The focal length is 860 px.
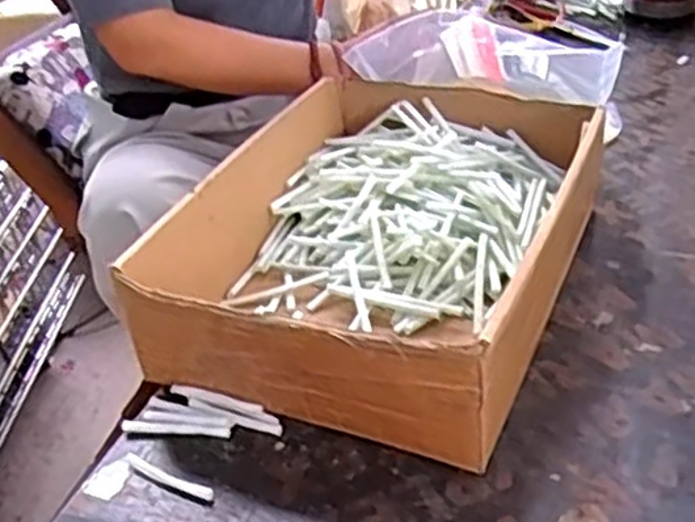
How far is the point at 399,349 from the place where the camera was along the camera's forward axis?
0.446 m

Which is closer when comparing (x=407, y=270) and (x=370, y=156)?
(x=407, y=270)

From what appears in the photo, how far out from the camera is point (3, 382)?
4.002 feet

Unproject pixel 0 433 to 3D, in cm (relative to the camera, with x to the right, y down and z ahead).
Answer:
(-48.2, 23.9, 120.4)

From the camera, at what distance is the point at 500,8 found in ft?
3.508

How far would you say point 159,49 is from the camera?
2.770ft

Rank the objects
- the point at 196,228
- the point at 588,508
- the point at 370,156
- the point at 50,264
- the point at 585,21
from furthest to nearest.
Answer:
the point at 50,264
the point at 585,21
the point at 370,156
the point at 196,228
the point at 588,508

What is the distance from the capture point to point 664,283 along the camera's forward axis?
0.612m

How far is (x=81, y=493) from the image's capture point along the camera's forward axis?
1.630 feet

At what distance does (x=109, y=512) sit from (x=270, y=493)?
91mm

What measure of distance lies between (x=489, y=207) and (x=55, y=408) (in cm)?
104.8

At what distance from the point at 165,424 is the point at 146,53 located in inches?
17.89

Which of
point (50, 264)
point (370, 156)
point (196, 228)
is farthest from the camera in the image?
point (50, 264)

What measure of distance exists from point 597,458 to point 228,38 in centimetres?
58.9

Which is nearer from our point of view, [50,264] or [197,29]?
[197,29]

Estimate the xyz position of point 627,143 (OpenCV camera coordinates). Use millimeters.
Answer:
(257, -108, 782)

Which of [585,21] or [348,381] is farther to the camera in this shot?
[585,21]

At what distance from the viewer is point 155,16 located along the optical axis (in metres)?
0.847

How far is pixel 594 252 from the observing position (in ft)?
2.119

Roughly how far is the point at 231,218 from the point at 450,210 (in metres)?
0.161

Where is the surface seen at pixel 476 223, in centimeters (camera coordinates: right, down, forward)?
(9.4, -2.7, 62.6)

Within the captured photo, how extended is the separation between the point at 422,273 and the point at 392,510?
7.39 inches

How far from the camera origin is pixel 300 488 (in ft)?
1.599
